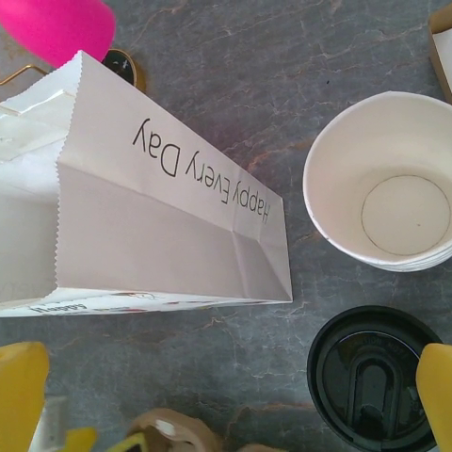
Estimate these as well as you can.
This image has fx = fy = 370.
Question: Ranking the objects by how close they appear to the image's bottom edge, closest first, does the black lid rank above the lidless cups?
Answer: yes

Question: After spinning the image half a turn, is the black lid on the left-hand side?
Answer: yes

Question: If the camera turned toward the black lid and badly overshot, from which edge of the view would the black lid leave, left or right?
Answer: left

